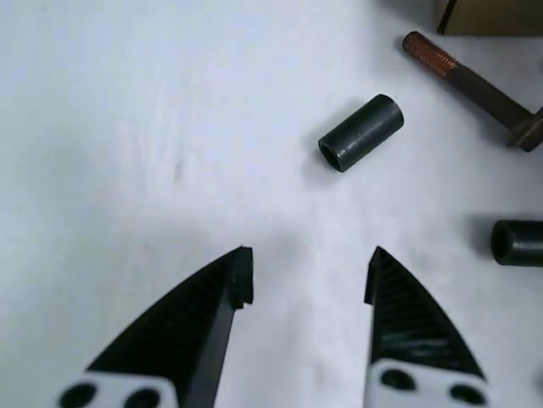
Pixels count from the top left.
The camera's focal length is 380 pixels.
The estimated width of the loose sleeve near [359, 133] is 1.7 cm.
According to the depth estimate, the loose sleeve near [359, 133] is 16.3 cm from the camera.
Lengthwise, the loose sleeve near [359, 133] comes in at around 3.8 cm.
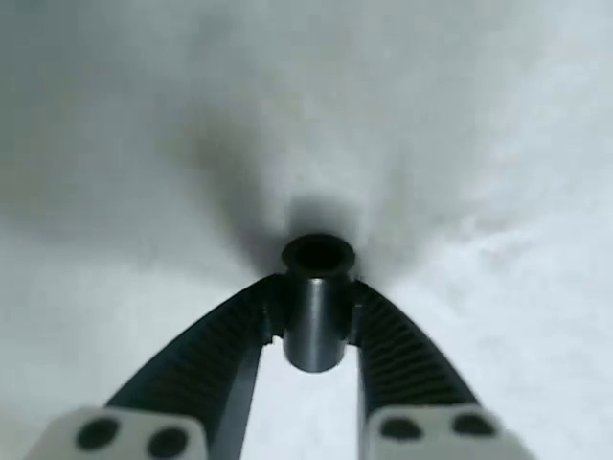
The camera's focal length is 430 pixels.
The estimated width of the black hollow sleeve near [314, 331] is 1.8 cm.
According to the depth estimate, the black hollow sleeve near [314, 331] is 12.0 cm from the camera.
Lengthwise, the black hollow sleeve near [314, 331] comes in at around 4.1 cm.
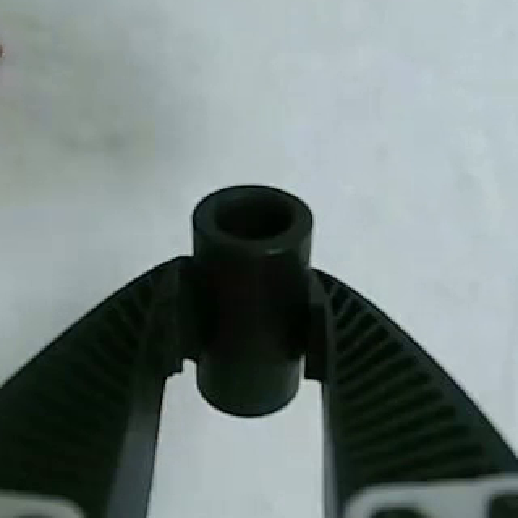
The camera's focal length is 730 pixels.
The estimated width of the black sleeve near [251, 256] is 2.1 cm.
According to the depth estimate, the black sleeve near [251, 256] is 11.6 cm from the camera.
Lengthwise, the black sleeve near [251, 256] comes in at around 4.3 cm.
